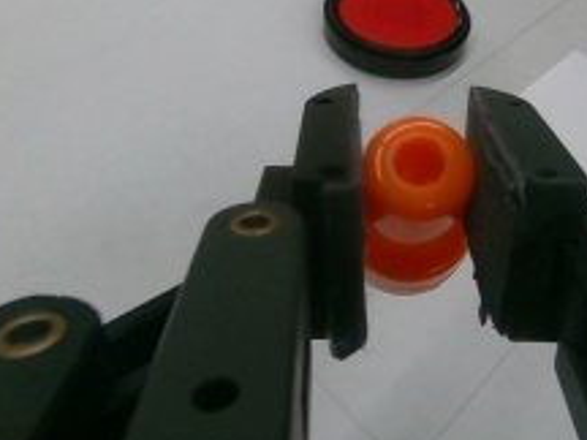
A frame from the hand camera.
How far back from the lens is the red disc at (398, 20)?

~25.9 centimeters.

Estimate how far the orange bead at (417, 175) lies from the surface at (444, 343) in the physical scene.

~9.7 centimeters.

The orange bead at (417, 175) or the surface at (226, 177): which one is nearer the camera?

The orange bead at (417, 175).

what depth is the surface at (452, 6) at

~26.5 centimeters.

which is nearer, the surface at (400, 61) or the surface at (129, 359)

The surface at (129, 359).

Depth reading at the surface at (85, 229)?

~20.9 centimeters.

